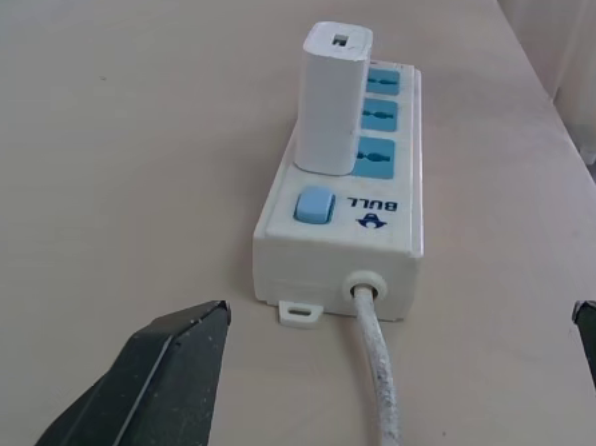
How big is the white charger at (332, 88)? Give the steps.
Physical size ≈ 5.5 cm
Edge pixels: (322, 174), (340, 23)
Size in pixels = √((340 − 322)² + (174 − 23)²) = 152 px
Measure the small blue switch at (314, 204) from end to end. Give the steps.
Physical size ≈ 1.3 cm
Edge pixels: (296, 200), (333, 209)
Size in pixels = √((333 − 296)² + (209 − 200)²) = 38 px
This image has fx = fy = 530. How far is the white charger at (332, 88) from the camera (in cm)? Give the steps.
Distance = focal length × physical size / size in pixels = 530 × 5.5 / 152 = 19.2 cm
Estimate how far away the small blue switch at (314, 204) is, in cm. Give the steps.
Distance = focal length × physical size / size in pixels = 530 × 1.3 / 38 = 18.1 cm
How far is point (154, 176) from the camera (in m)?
0.233
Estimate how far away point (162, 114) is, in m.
0.273
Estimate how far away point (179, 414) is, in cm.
7.5
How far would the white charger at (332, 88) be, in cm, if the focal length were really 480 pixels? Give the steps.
Distance = focal length × physical size / size in pixels = 480 × 5.5 / 152 = 17.4 cm
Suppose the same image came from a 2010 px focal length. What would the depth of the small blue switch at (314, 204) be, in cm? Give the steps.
Distance = focal length × physical size / size in pixels = 2010 × 1.3 / 38 = 68.8 cm
